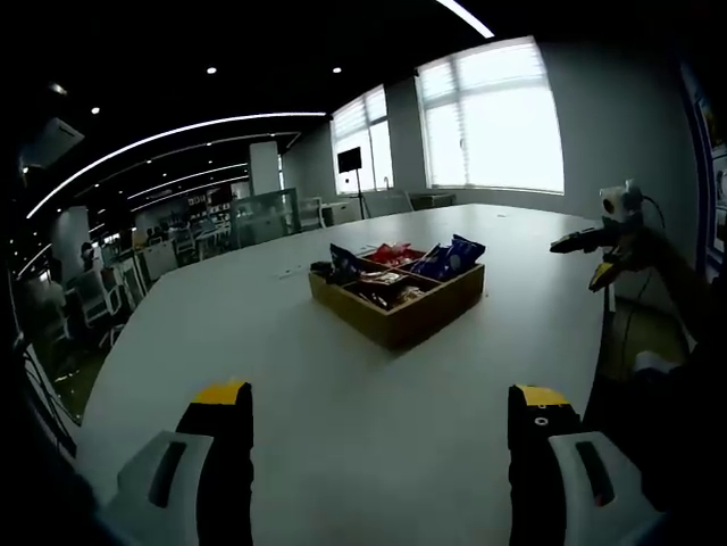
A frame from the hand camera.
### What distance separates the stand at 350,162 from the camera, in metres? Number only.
3.45

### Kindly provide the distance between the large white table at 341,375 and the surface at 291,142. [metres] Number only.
6.72

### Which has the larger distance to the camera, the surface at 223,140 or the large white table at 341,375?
surface at 223,140

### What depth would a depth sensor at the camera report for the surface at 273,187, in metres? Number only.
5.02

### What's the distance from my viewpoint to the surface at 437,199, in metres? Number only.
2.46

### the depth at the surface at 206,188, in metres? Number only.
4.85

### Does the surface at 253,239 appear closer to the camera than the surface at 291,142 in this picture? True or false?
true

